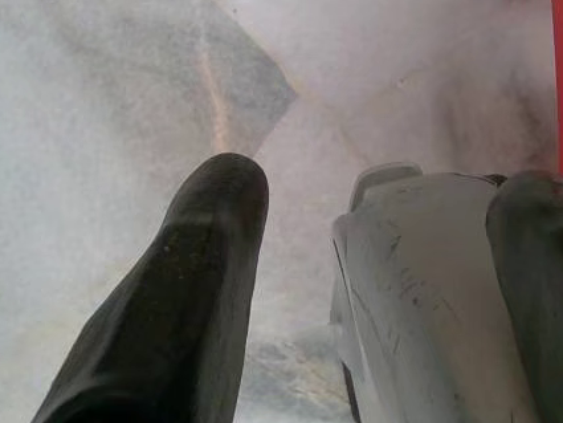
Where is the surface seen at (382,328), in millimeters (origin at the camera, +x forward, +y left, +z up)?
(119, -22, -26)

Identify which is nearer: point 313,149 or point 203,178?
point 203,178

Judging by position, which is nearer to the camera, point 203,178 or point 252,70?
point 203,178

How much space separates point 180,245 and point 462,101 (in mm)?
514

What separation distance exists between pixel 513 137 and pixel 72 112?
1.476 feet

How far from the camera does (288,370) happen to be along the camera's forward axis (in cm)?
52.8

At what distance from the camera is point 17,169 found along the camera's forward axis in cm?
56.8

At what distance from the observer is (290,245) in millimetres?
536

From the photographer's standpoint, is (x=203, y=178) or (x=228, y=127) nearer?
(x=203, y=178)

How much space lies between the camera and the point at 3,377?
555 mm

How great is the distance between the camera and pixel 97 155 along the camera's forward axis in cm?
56.1

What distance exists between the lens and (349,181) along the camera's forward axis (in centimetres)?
53.5

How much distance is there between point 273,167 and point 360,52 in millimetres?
150

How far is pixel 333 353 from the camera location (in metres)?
0.525

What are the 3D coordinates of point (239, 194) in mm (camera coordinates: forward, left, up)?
(89, 7, 3)

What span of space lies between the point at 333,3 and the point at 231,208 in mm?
517

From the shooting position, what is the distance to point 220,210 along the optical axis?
8.0cm

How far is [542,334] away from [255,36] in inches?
20.57

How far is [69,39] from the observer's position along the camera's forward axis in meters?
0.572

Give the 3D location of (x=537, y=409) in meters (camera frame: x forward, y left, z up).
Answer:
(0.077, -0.038, -0.029)

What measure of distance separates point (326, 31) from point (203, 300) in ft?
1.720
